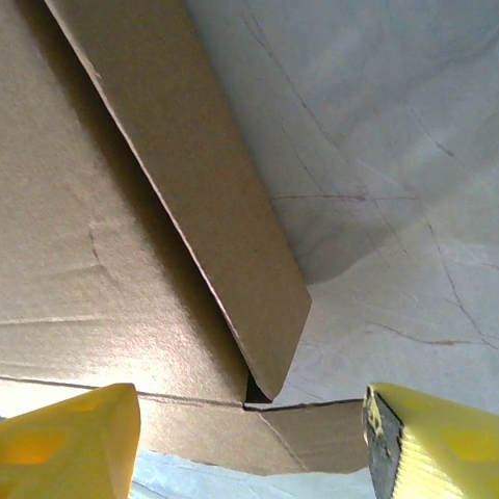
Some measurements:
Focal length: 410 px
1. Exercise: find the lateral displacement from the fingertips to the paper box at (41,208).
left: 0.048 m
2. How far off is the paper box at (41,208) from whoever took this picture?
~0.094 m
